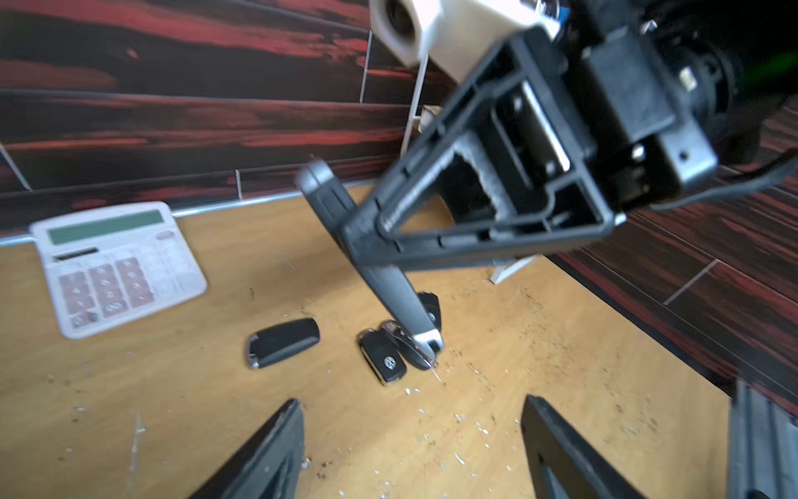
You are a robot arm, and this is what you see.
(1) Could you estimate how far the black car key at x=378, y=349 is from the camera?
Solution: 33.0 cm
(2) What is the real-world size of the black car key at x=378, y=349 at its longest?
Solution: 6.4 cm
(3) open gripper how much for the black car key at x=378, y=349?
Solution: 3.6 cm
